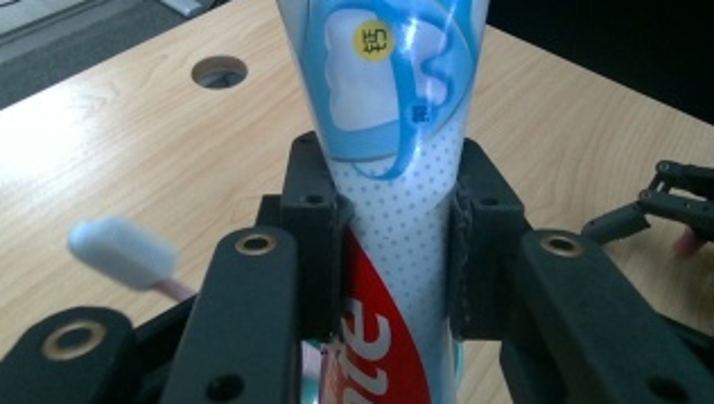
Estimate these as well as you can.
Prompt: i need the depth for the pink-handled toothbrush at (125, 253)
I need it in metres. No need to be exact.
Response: ~0.13 m.

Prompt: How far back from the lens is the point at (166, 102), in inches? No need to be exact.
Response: ~16 in.

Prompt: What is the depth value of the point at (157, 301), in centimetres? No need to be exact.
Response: ~29 cm.

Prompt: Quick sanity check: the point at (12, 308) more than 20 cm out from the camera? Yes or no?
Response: Yes.

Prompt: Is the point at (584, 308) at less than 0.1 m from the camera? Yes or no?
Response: Yes.

